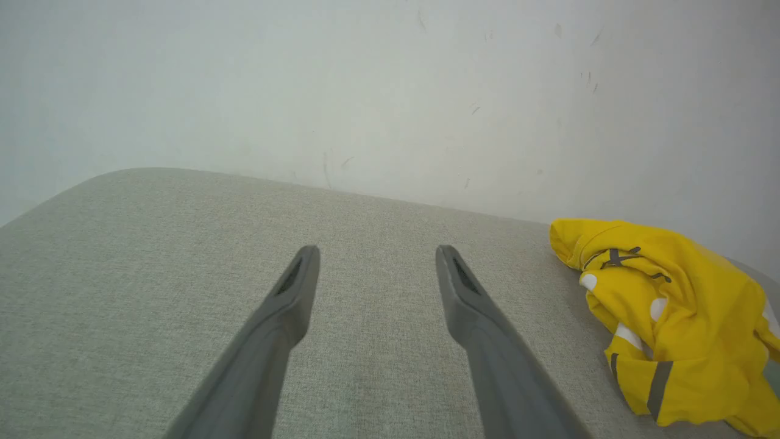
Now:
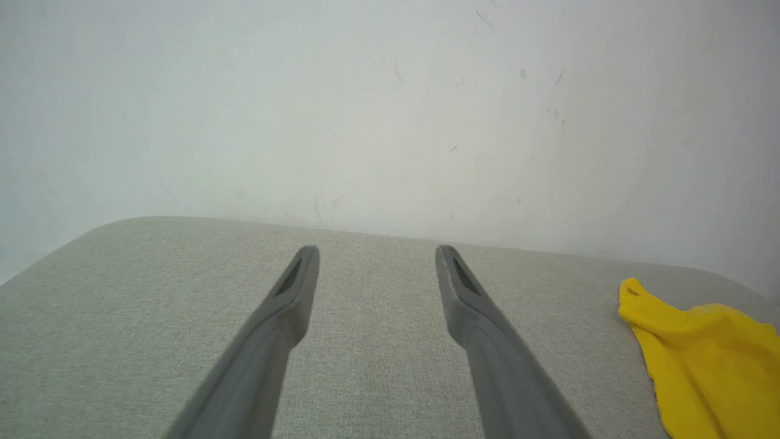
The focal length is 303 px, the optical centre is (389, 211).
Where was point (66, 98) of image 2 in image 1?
[63, 37]
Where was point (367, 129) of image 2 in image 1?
[382, 84]
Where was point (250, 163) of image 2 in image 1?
[256, 116]
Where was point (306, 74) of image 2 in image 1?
[319, 18]
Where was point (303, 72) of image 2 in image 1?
[317, 15]
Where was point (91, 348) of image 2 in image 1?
[86, 295]
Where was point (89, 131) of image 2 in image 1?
[88, 74]
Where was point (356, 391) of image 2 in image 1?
[367, 354]
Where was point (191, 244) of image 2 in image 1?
[194, 196]
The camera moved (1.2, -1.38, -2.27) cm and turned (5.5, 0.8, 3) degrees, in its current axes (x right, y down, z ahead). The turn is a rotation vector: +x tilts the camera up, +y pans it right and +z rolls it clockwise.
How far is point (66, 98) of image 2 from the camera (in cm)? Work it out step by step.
Same point in image 1: (63, 37)
Lens distortion: too large to triangulate
Estimated depth ≈ 48.0 cm
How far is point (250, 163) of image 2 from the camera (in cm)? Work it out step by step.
Same point in image 1: (256, 116)
Lens distortion: small
With the camera's turn undone = (256, 116) rotated by (-5.5, -0.8, -3) degrees = (250, 154)
Parallax in y = 154 − 163 = -9 px, too small to triangulate
Estimated depth ≈ 54.3 cm
